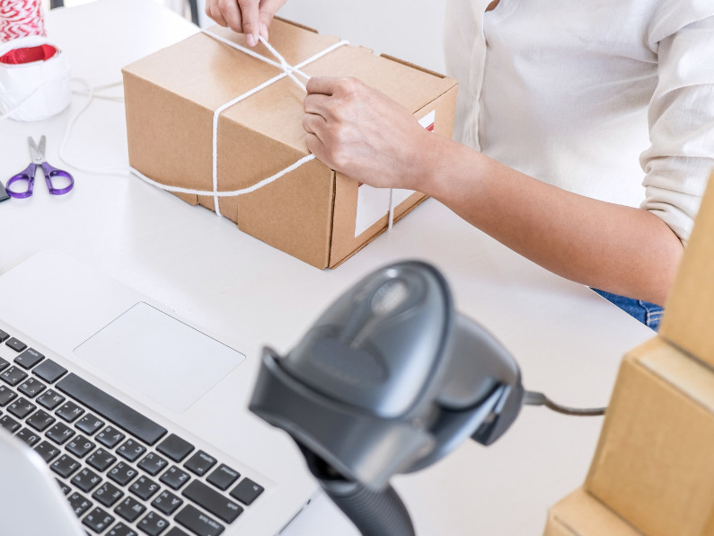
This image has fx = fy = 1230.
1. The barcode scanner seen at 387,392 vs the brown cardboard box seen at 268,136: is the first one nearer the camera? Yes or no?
yes
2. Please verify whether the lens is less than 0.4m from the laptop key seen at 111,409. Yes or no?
no
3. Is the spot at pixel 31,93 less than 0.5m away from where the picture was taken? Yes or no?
no
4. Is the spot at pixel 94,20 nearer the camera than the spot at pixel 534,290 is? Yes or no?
no
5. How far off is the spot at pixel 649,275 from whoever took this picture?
about 0.940m
